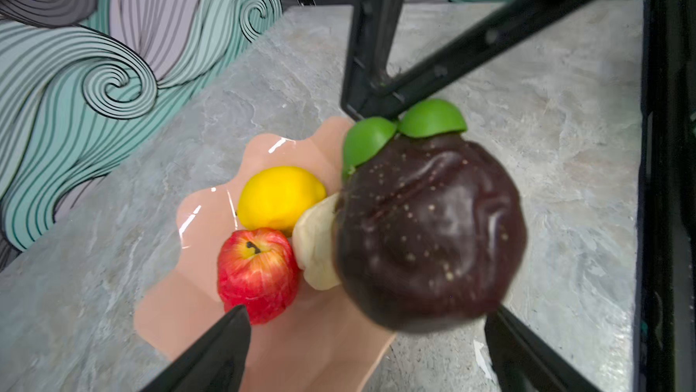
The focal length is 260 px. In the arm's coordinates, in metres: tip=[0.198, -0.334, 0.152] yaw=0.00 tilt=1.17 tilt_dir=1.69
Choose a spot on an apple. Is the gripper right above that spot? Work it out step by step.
Apple: pixel (256, 262)
Spot straight below the gripper: (364, 316)
Error right in the image ≈ -0.106 m
Error up in the image ≈ 0.055 m
Image right, in the arm's axes = (cos(yaw), sin(yaw)) = (cos(0.00), sin(0.00)) = (1.000, 0.000)
Image up, in the arm's axes = (-sin(yaw), cos(yaw)) = (0.000, 1.000)
Move = error right · image right + error up · image up = -0.106 · (1.000, 0.000) + 0.055 · (0.000, 1.000) = (-0.106, 0.055) m
New position = tip + move = (0.198, -0.334) + (-0.106, 0.055) = (0.092, -0.279) m
Length of the move = √((-0.106)² + 0.055²) = 0.119 m
Lined up (within 0.02 m)? 0.119 ≥ 0.02, so no
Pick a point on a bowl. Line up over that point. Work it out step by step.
Bowl: pixel (318, 348)
Spot straight below the gripper: (364, 316)
Error right in the image ≈ -0.071 m
Error up in the image ≈ 0.006 m (measured in the arm's xy plane; from this camera angle, the point appears below the landing spot)
Image right, in the arm's axes = (cos(yaw), sin(yaw)) = (cos(0.00), sin(0.00)) = (1.000, 0.000)
Image up, in the arm's axes = (-sin(yaw), cos(yaw)) = (0.000, 1.000)
Move = error right · image right + error up · image up = -0.071 · (1.000, 0.000) + 0.006 · (0.000, 1.000) = (-0.071, 0.006) m
New position = tip + move = (0.198, -0.334) + (-0.071, 0.006) = (0.127, -0.328) m
Length of the move = √((-0.071)² + 0.006²) = 0.071 m
Lined up to begin with (within 0.02 m)? 0.071 ≥ 0.02, so no
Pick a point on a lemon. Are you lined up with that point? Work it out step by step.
Lemon: pixel (282, 191)
Spot straight below the gripper: (364, 316)
Error right in the image ≈ -0.102 m
Error up in the image ≈ 0.120 m
Image right, in the arm's axes = (cos(yaw), sin(yaw)) = (cos(0.00), sin(0.00)) = (1.000, 0.000)
Image up, in the arm's axes = (-sin(yaw), cos(yaw)) = (0.000, 1.000)
Move = error right · image right + error up · image up = -0.102 · (1.000, 0.000) + 0.120 · (0.000, 1.000) = (-0.102, 0.120) m
New position = tip + move = (0.198, -0.334) + (-0.102, 0.120) = (0.096, -0.214) m
Length of the move = √((-0.102)² + 0.120²) = 0.157 m
Lined up (within 0.02 m)? 0.157 ≥ 0.02, so no
